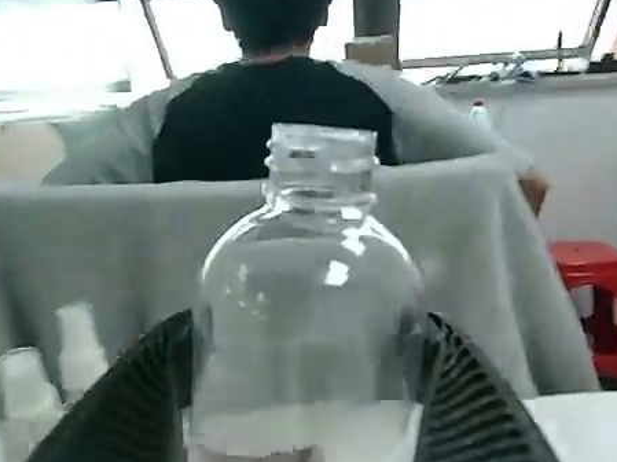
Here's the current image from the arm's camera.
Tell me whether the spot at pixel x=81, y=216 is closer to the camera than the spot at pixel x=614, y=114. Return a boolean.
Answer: True
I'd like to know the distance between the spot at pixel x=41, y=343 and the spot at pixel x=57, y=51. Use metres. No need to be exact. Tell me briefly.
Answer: Somewhere around 1.25 m.
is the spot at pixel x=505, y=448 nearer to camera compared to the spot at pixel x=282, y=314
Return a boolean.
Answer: True
